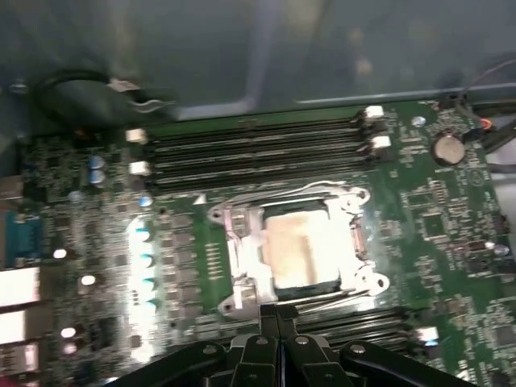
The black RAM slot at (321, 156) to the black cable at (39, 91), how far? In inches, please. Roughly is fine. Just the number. 6
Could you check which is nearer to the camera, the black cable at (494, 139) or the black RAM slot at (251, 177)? black RAM slot
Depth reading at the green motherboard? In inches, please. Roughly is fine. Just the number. 7
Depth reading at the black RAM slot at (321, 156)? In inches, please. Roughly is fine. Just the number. 8
